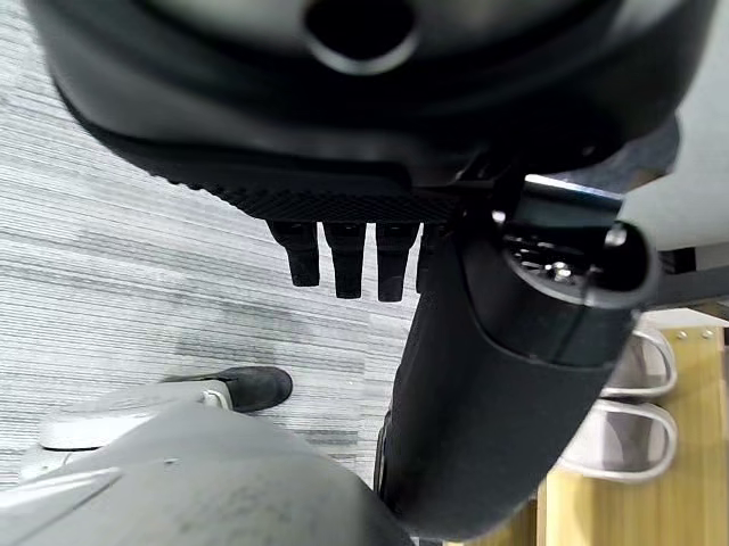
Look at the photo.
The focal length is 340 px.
Distance (the point at (212, 398), the point at (175, 338)) (centimeters)	16
larger camera distance the point at (161, 332) or the point at (385, 479)	point at (161, 332)
the point at (316, 386) distance from lens (centimeters)	56
z offset the point at (105, 378) from the point at (212, 398) (centimeters)	7
dist the point at (105, 378) to the point at (40, 289) (centimeters)	14
the point at (40, 289) distance from lens (centimeters)	44
